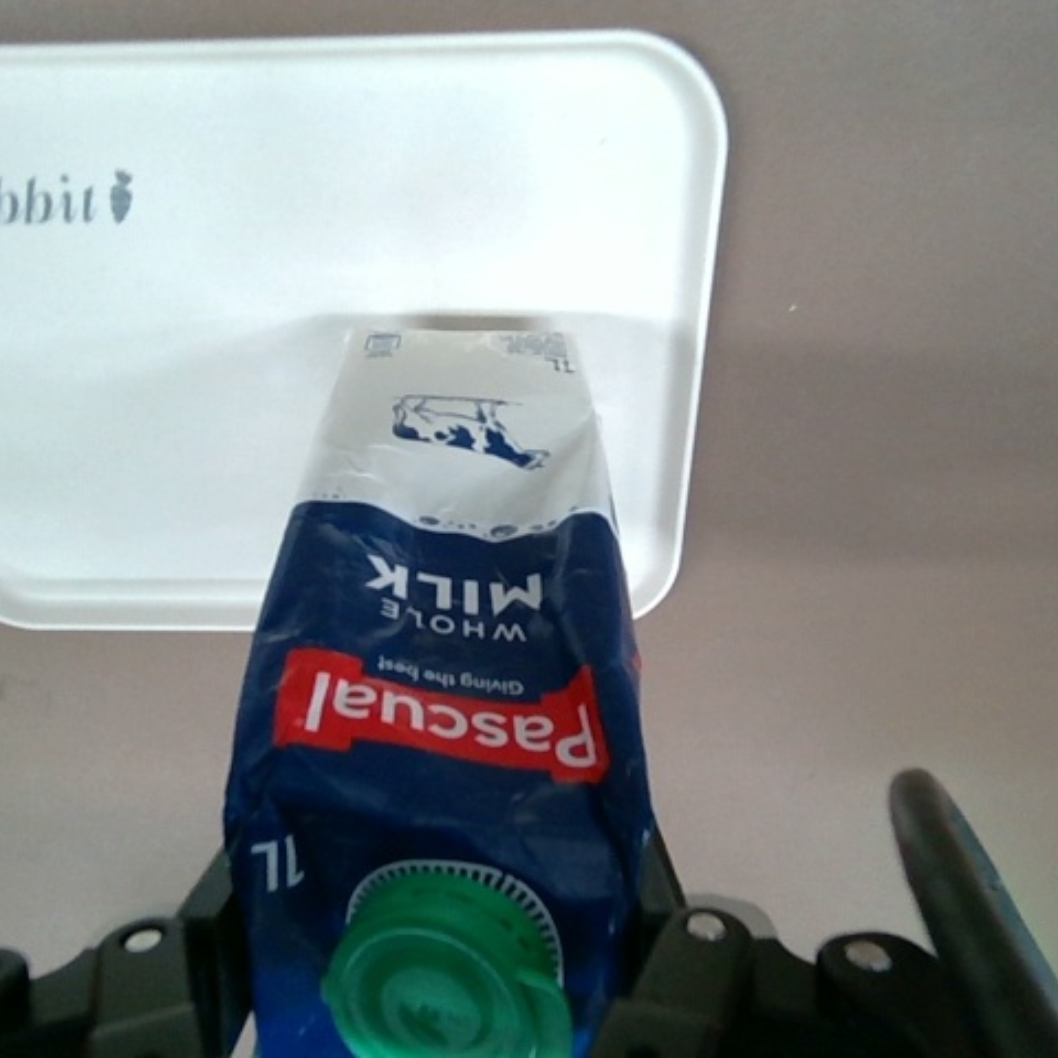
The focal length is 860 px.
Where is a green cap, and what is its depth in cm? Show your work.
Position in the image: (441, 968)
Edge pixels: (329, 965), (554, 965)
Apparent size = 554 − 329 = 225 px
Real size ≈ 3.1 cm
Depth = focal length × real size ÷ apparent size = 860 × 3.1 ÷ 225 = 11.8 cm
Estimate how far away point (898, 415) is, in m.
0.319
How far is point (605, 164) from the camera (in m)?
0.267
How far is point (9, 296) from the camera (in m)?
0.298
